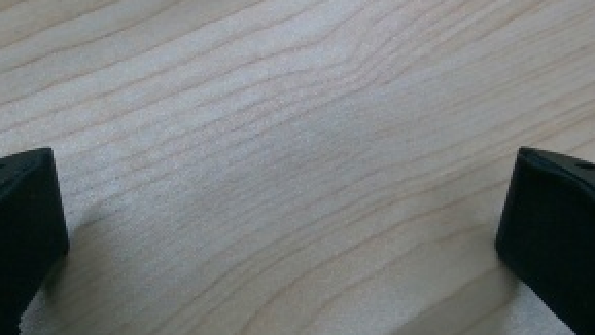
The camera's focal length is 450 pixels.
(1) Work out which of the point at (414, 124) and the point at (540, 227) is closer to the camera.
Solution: the point at (540, 227)
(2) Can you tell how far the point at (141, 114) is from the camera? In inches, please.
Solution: around 4.2 inches
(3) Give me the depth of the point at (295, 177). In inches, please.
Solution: around 4.1 inches
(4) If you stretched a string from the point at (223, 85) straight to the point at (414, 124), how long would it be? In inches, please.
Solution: around 1.9 inches
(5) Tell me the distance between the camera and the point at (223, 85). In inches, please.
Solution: around 4.4 inches
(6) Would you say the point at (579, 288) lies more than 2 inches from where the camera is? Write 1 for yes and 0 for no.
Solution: 1
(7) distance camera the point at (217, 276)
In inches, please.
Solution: around 3.7 inches
